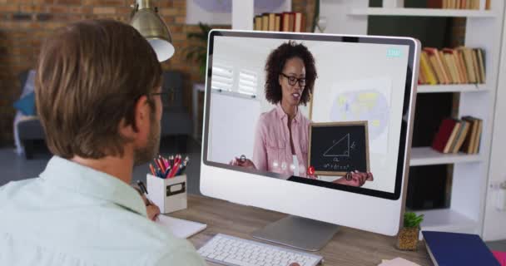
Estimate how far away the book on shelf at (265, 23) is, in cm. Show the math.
Opposite edges: (265, 13), (265, 30)
Real size ≈ 10.3 cm
Size in the image = 30 − 13 = 17 px
Focal length ≈ 530 px
Depth = focal length × real size / size in the image = 530 × 10.3 / 17 = 321.1 cm
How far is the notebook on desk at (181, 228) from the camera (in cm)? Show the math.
Opposite edges: (156, 219), (204, 229)
Real size ≈ 14.2 cm
Size in the image = √((204 − 156)² + (229 − 219)²) = 49 px
Depth = focal length × real size / size in the image = 530 × 14.2 / 49 = 153.6 cm
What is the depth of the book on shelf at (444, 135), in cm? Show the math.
Opposite edges: (451, 118), (435, 150)
Real size ≈ 23.9 cm
Size in the image = √((451 − 435)² + (150 − 118)²) = 36 px
Depth = focal length × real size / size in the image = 530 × 23.9 / 36 = 351.9 cm
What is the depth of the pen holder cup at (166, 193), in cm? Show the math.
Opposite edges: (147, 194), (187, 194)
Real size ≈ 12.6 cm
Size in the image = 187 − 147 = 40 px
Depth = focal length × real size / size in the image = 530 × 12.6 / 40 = 166.9 cm
